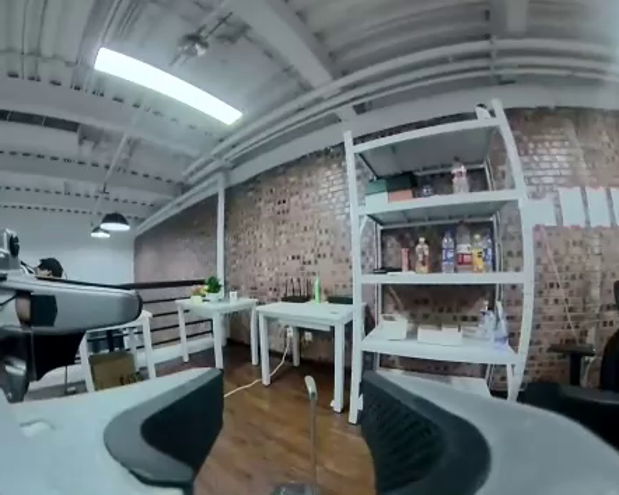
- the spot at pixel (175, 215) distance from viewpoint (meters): 3.9
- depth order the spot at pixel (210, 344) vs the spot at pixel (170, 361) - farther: spot at pixel (210, 344)
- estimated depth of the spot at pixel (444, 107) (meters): 1.6
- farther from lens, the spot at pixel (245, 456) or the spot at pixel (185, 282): spot at pixel (185, 282)
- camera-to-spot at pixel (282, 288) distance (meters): 2.3
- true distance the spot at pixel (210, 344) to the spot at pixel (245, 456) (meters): 2.0
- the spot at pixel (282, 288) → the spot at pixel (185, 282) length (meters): 1.3
